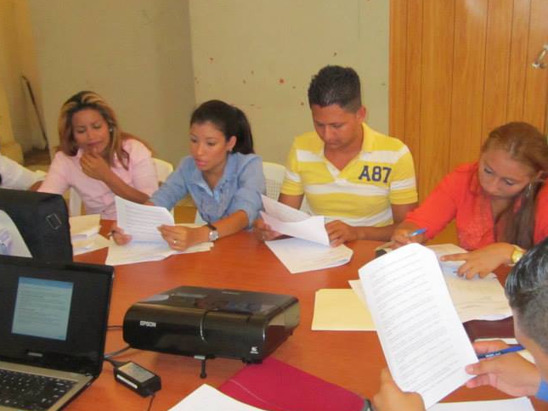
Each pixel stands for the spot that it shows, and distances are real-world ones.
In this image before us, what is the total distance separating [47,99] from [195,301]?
4.57 meters

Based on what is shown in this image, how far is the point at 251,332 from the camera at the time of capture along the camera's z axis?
133cm

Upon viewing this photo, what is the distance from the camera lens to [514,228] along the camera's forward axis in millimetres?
1974

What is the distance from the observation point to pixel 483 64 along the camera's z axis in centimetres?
398

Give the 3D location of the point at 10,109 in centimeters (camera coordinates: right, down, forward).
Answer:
(-273, -100, 682)

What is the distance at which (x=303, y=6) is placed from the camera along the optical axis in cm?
419

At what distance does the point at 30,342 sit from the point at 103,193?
151 centimetres

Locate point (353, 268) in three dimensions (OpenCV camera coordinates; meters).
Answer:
(0.23, 0.19, 1.90)

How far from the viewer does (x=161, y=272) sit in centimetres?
195

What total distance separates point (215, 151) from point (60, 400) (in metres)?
1.30

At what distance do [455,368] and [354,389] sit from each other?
21 centimetres

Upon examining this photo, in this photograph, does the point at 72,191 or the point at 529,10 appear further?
the point at 529,10

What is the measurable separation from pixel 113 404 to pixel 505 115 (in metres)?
3.42

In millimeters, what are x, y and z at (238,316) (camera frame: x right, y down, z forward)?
(-75, 235, 1372)

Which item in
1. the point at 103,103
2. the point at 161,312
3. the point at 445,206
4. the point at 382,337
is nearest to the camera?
the point at 382,337

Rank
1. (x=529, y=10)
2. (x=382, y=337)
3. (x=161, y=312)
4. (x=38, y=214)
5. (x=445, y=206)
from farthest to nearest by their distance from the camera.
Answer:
(x=529, y=10) → (x=445, y=206) → (x=38, y=214) → (x=161, y=312) → (x=382, y=337)

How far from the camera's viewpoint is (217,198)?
2.54 meters

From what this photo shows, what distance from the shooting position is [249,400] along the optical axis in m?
1.23

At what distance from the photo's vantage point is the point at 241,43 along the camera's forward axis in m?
4.41

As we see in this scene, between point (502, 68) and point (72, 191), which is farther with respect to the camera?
point (502, 68)

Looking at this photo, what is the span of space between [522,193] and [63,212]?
1.36 meters

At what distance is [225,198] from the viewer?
99.3 inches

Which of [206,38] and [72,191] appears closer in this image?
[72,191]
